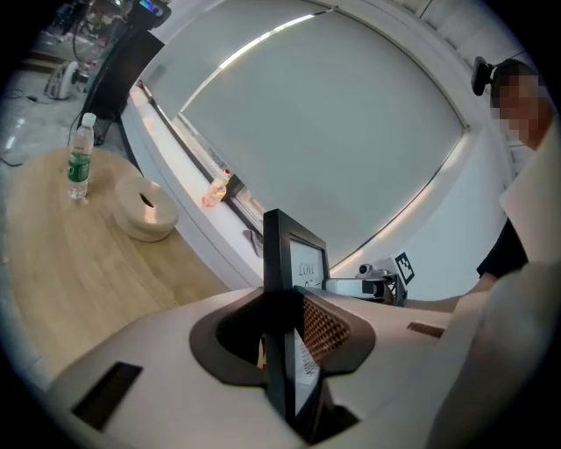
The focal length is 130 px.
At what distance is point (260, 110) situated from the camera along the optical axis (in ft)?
2.597

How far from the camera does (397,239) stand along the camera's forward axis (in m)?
0.761

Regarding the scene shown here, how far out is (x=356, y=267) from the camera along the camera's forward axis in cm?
87.6

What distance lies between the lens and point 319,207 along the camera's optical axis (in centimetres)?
89.6

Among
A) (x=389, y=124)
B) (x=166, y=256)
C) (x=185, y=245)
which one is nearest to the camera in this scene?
(x=166, y=256)

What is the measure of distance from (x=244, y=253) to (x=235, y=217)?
332mm

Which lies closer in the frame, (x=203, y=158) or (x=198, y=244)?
(x=198, y=244)

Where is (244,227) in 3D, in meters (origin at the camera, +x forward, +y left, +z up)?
(1.011, 0.307, -0.028)

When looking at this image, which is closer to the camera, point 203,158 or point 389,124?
point 389,124

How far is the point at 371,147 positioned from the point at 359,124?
18.3cm

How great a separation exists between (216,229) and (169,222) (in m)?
0.358

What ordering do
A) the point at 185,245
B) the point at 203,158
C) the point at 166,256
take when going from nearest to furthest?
the point at 166,256 → the point at 185,245 → the point at 203,158

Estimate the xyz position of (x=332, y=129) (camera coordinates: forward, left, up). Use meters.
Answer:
(0.764, -0.338, 0.650)

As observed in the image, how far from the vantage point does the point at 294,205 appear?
913 mm

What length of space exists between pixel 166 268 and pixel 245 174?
76.8 cm

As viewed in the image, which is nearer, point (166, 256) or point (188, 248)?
point (166, 256)

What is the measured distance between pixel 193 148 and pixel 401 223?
1.890 meters

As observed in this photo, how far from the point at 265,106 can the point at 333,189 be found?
79.4cm

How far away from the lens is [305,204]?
2.964 ft

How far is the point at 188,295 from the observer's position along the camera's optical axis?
34.1 centimetres

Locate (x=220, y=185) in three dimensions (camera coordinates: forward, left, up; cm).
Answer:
(77.2, 39.7, 24.3)

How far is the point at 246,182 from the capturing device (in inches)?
35.83

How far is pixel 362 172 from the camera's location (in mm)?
801
